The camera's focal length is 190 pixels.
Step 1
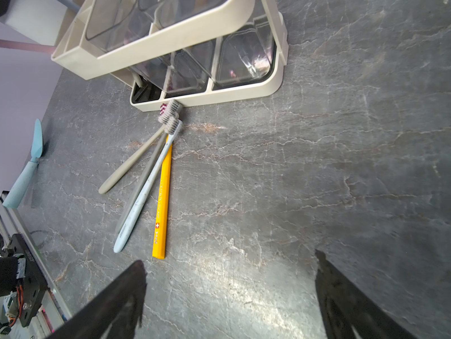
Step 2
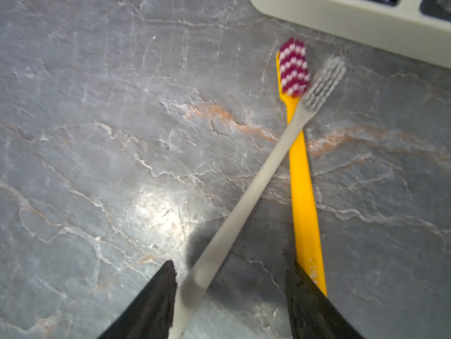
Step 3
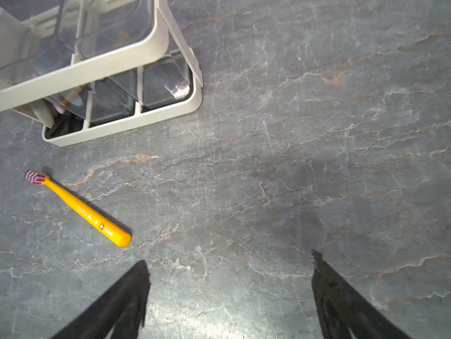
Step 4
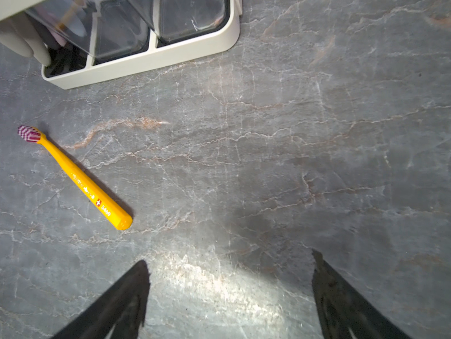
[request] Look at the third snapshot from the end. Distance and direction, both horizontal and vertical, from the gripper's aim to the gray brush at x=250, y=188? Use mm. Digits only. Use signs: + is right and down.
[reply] (11, -32)
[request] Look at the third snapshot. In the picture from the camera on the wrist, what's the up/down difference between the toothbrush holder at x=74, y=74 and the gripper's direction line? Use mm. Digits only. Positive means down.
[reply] -80
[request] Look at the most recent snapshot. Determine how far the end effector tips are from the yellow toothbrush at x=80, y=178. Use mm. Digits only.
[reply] 181
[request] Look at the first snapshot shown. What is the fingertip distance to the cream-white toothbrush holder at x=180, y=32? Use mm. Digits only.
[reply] 152
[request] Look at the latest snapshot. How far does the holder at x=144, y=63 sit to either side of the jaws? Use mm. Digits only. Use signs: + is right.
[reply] -84
